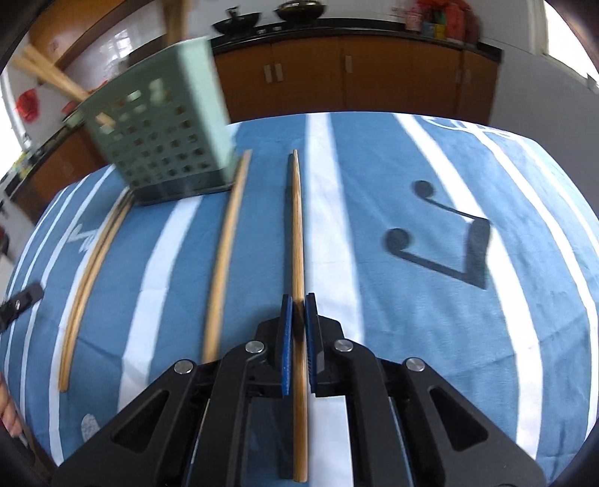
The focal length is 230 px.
What depth would a depth sensor at the camera report for point [318, 350]? No need to be exact.
3 in
Which is closer to the camera if you compare point [276, 341] and point [346, 63]?
point [276, 341]
Compute the depth of point [357, 182] in camera coordinates. No need to be exact.
8 in
When you look at this picture and think about how far things are from the camera, which would you say is nearer, point [419, 86] or point [437, 208]?
point [437, 208]
Give the depth of point [118, 297] relative to the camera. No need to be exact.
6 in
